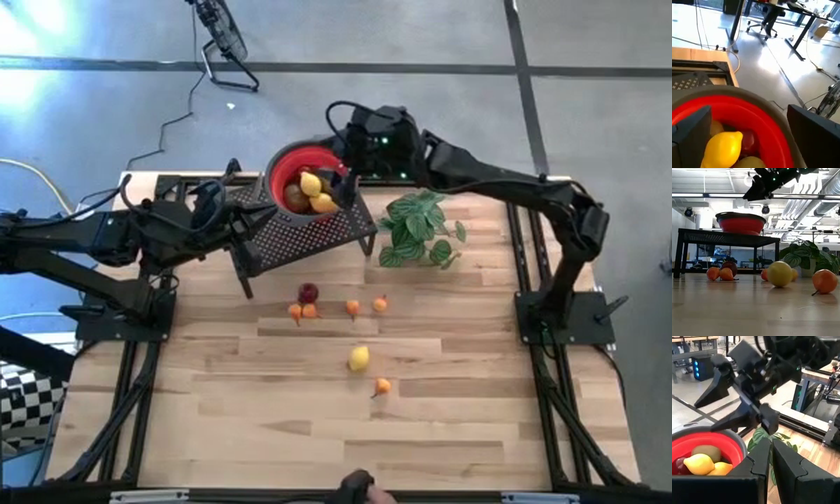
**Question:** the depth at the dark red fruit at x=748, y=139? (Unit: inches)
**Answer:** 9.0

